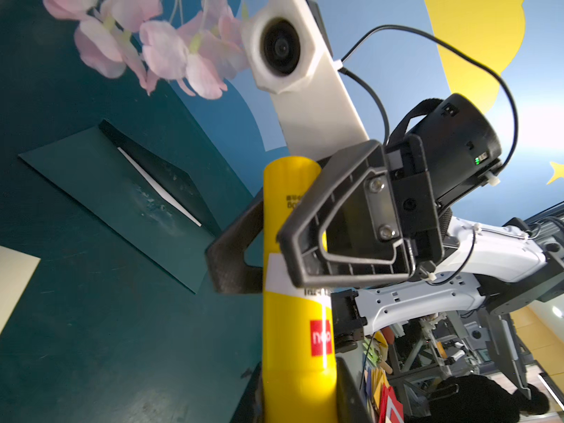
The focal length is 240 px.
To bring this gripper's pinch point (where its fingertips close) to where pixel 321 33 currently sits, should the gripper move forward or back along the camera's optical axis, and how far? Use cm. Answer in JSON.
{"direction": "forward", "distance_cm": 3.3}

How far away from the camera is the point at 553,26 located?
0.41 meters

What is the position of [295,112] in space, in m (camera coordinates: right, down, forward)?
(0.008, -0.048, 0.129)

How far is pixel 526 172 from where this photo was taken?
20.64 inches

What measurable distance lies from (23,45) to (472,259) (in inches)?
23.80

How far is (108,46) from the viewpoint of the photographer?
130mm

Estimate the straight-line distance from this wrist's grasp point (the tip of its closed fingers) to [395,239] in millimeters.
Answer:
68

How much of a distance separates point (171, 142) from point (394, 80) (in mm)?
450

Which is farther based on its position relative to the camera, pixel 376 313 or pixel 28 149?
pixel 376 313

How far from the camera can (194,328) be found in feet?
0.98

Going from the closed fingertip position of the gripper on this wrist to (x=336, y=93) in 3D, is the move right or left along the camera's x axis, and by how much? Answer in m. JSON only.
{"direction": "right", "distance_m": 0.021}

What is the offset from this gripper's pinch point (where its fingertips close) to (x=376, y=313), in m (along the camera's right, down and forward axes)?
(0.157, 0.110, 0.297)

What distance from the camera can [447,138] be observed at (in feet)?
0.54

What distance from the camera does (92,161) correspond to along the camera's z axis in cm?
30.0

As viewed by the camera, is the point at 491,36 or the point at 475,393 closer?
the point at 491,36

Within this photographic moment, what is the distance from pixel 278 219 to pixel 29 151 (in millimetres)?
295

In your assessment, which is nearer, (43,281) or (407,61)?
(43,281)

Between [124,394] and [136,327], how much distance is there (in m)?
0.06

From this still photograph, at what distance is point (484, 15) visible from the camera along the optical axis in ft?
1.40

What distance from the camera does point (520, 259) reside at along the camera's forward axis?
31.6 centimetres

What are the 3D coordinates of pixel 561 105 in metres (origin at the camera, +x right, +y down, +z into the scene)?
(0.572, -0.203, 0.457)

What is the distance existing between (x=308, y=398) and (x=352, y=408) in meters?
0.01

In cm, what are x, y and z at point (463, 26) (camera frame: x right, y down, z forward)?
(33.7, -31.9, 43.7)

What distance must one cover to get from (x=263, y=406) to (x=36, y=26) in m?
0.47

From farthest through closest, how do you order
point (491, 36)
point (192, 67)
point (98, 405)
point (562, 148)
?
point (562, 148), point (491, 36), point (98, 405), point (192, 67)

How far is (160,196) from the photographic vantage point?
1.173ft

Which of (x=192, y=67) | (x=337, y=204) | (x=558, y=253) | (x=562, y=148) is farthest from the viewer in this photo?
(x=562, y=148)
